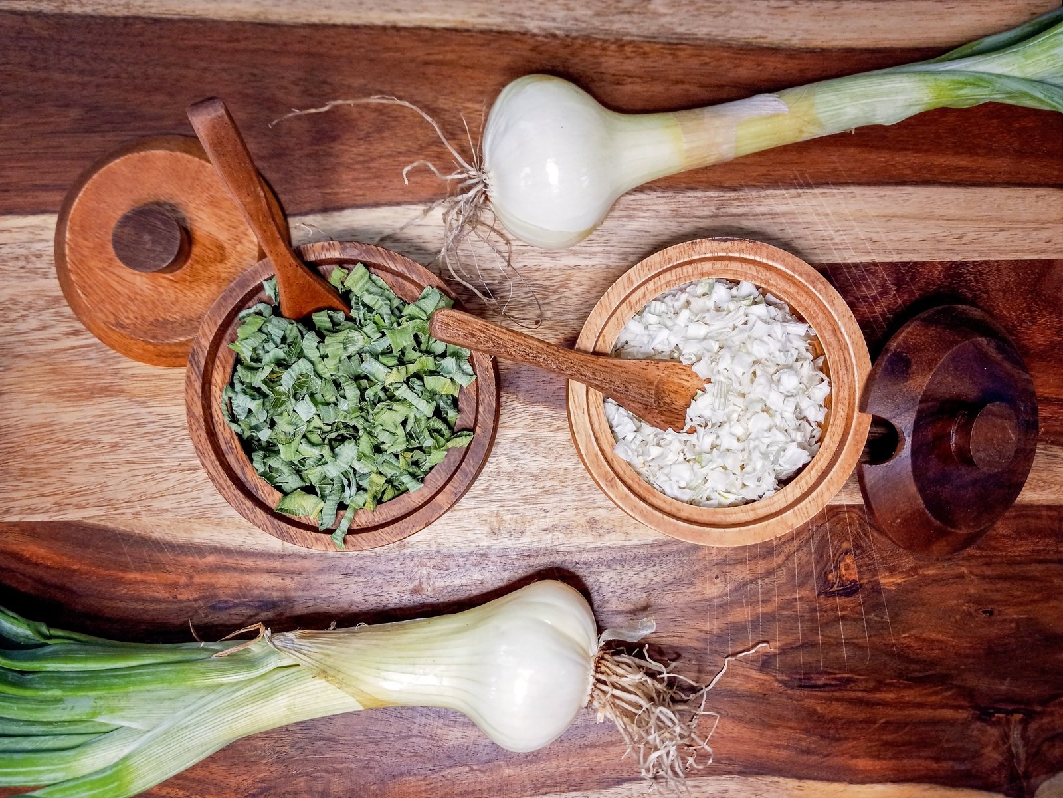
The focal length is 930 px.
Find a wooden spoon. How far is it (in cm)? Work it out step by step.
Position in the image: (594, 372)
Endpoints: (433, 320), (690, 401)
Size in the image = √((690 - 433)² + (401 - 320)²) = 269 px
Actual size ≈ 8.0 cm
Distance = focal length · actual size / size in the image = 930 · 8.0 / 269 = 27.7 cm
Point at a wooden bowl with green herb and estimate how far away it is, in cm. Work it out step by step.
Position in the image: (338, 405)
Endpoints: (189, 359), (489, 450)
Size in the image = √((489 - 189)² + (450 - 359)²) = 313 px
Actual size ≈ 9.4 cm
Distance = focal length · actual size / size in the image = 930 · 9.4 / 313 = 27.9 cm
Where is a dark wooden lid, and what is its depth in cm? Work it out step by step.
Position in the image: (949, 430)
Endpoints: (933, 553), (965, 306)
Size in the image = √((965 - 933)² + (553 - 306)²) = 249 px
Actual size ≈ 8.1 cm
Distance = focal length · actual size / size in the image = 930 · 8.1 / 249 = 30.3 cm
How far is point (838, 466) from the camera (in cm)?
28.8
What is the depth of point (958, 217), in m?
0.322
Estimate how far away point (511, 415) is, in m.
0.311
